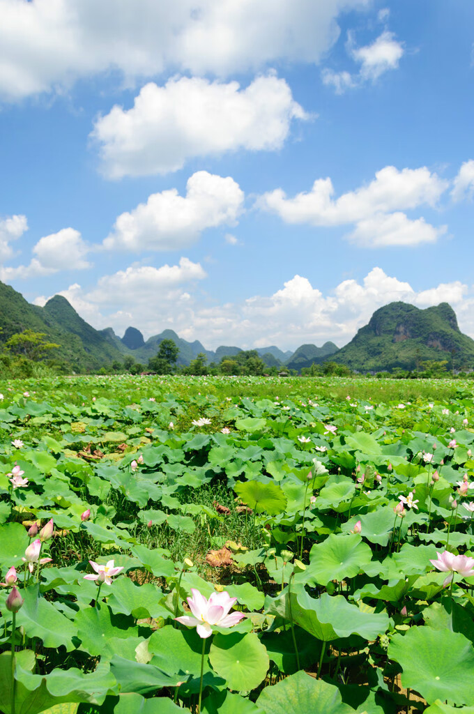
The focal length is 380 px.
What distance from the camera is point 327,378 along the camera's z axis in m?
20.7

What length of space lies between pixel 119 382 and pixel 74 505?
12.3 metres

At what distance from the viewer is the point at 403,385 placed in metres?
12.4

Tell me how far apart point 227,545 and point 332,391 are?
7.46 meters

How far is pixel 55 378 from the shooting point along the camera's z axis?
15.4 meters

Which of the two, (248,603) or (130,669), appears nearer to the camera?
(130,669)

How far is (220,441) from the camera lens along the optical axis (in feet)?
13.1

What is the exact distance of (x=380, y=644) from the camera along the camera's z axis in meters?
1.46

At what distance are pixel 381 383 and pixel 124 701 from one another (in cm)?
1636

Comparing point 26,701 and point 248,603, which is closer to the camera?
point 26,701

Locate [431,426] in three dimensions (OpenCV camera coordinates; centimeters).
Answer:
(262, 93, 506)

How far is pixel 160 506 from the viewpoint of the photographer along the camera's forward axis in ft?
10.1

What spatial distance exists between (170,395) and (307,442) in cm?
432

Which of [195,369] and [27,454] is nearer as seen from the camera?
[27,454]

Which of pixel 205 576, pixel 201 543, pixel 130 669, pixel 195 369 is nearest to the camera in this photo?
pixel 130 669

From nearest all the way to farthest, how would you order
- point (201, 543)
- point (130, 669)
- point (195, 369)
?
point (130, 669) < point (201, 543) < point (195, 369)

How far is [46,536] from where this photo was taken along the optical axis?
56.3 inches

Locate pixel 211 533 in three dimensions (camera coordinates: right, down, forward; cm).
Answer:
(-19, 130, 277)

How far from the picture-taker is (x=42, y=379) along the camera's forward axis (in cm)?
1254

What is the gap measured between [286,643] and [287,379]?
17.7 m

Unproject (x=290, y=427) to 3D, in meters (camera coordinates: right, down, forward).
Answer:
(0.70, 0.92, 4.93)

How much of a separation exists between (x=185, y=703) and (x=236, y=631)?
27 cm

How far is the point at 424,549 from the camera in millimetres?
1874
